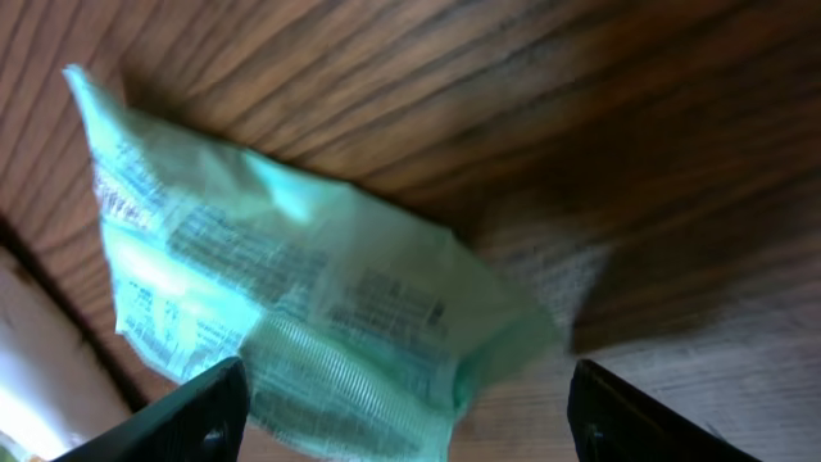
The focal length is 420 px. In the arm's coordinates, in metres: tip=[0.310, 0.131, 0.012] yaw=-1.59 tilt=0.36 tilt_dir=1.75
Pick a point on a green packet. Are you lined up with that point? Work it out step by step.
Green packet: pixel (277, 270)
Going straight down, the gripper lands at: (423, 345)
Gap right in the picture ≈ -0.040 m
Gap up in the picture ≈ 0.013 m
Picture right, in the arm's axes = (cos(yaw), sin(yaw)) = (cos(-1.59), sin(-1.59)) = (-0.019, -1.000)
Picture up, in the arm's axes = (-sin(yaw), cos(yaw)) = (1.000, -0.019)
Move = gap right · picture right + gap up · picture up = -0.040 · (-0.019, -1.000) + 0.013 · (1.000, -0.019) = (0.014, 0.040) m
Target = tip + move = (0.310, 0.131) + (0.014, 0.040) = (0.324, 0.171) m
Distance to move = √(0.014² + 0.040²) = 0.042 m
Lined up (within 0.02 m)? 0.042 ≥ 0.02, so no
